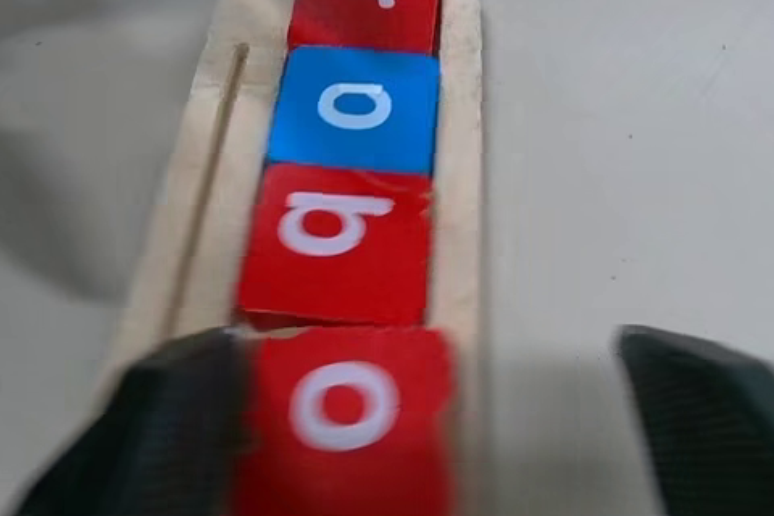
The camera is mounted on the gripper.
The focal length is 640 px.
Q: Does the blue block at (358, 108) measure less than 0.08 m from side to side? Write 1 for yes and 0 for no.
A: 1
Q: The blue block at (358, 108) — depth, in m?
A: Estimated at 0.124 m.
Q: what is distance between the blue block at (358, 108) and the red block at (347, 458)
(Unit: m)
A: 0.069 m or so.
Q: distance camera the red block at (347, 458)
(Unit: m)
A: Estimated at 0.087 m.
